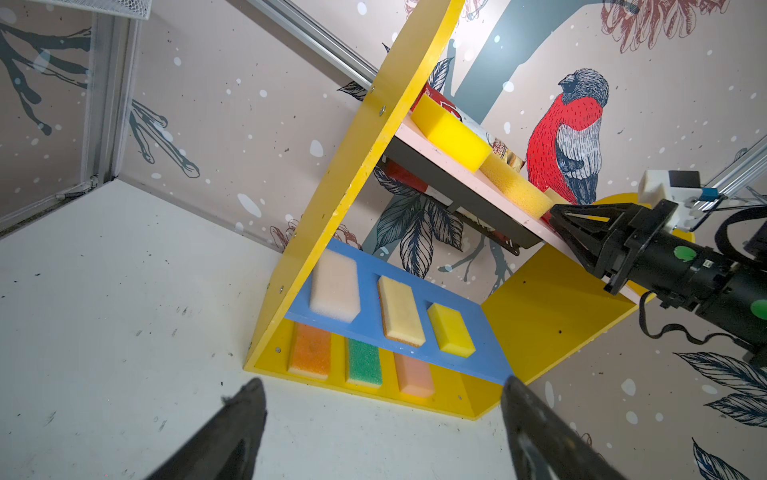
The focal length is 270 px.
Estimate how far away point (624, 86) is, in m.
0.559
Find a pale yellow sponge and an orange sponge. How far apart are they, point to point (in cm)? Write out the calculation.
Pale yellow sponge: pixel (403, 329), depth ≈ 43.6 cm
Orange sponge: pixel (310, 354), depth ≈ 46.2 cm
Offset in the image plane ≈ 16.5 cm
Depth offset = 46.2 - 43.6 = 2.6 cm
Total distance = √(offset in the image plane² + depth offset²) = √(16.5² + 2.6²) = 16.7 cm
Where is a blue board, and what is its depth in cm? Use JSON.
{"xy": [485, 365], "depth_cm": 53.0}
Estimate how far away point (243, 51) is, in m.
0.485
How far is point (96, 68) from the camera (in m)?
0.450
